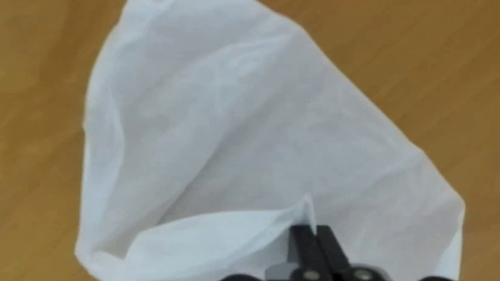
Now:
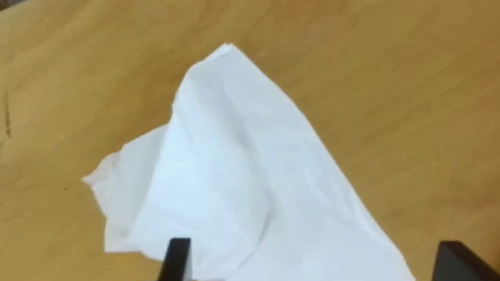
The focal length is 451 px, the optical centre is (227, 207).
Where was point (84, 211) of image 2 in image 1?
out of view
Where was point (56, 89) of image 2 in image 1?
out of view
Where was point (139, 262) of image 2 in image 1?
out of view
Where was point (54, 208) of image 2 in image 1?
out of view
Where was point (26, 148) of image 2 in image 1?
out of view
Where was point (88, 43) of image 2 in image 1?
out of view
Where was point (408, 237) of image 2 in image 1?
out of view
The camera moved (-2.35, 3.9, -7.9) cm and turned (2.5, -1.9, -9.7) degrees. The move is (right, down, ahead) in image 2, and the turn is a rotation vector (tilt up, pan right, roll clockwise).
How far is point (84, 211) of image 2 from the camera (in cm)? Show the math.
Same point in image 1: out of view, so can't triangulate
Depth ≈ 24.9 cm
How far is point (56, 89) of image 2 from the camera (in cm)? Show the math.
Same point in image 1: out of view, so can't triangulate
Depth ≈ 23.0 cm
